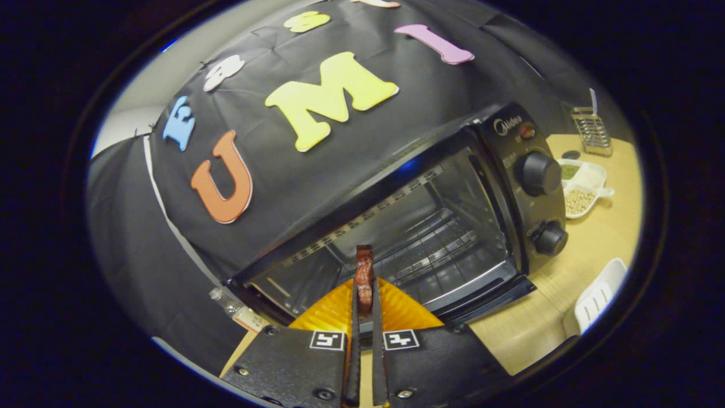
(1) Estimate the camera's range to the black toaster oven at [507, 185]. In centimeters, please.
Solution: Roughly 10.3cm
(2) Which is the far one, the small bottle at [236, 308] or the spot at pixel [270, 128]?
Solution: The spot at pixel [270, 128]
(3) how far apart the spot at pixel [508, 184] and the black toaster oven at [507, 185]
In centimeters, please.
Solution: Roughly 0.2cm
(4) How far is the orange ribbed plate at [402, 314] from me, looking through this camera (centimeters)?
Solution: Roughly 8.7cm
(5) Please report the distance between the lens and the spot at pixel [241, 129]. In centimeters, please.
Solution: Roughly 49.9cm
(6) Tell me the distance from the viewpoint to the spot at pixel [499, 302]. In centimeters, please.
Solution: Roughly 11.9cm
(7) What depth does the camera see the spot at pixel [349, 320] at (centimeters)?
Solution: Roughly 8.2cm
